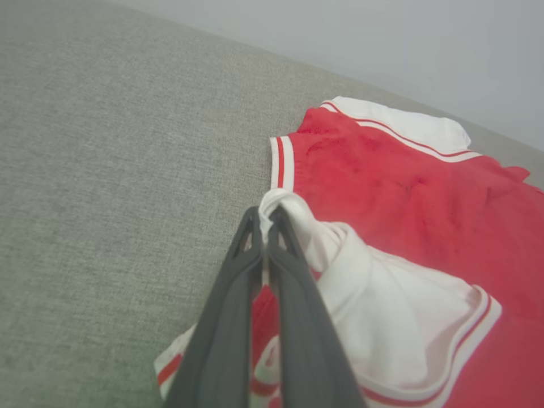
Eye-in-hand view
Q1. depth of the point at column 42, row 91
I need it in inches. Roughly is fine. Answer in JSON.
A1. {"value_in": 7}

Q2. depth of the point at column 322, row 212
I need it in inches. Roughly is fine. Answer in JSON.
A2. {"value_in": 7}

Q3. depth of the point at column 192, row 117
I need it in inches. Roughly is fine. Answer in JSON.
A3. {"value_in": 8}

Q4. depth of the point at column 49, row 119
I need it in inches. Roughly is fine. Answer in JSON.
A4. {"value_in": 7}

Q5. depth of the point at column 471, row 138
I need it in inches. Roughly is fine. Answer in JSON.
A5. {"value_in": 13}

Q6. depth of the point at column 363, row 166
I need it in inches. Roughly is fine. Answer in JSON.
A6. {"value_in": 8}

